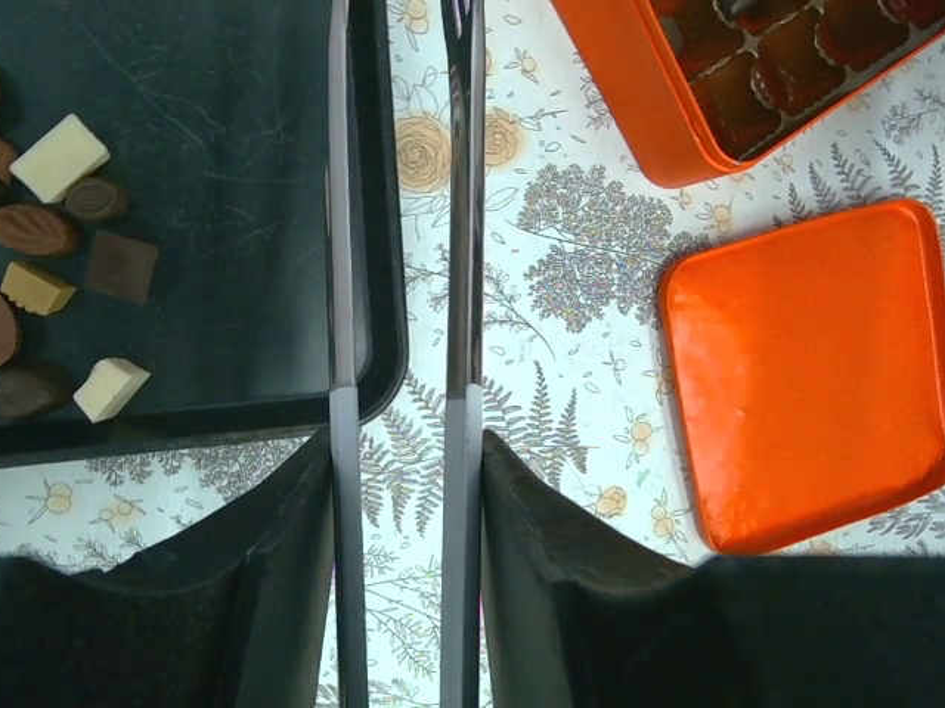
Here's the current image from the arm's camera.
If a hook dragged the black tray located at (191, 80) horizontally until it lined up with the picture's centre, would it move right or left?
right
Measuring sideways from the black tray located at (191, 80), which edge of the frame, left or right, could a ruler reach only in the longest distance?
right
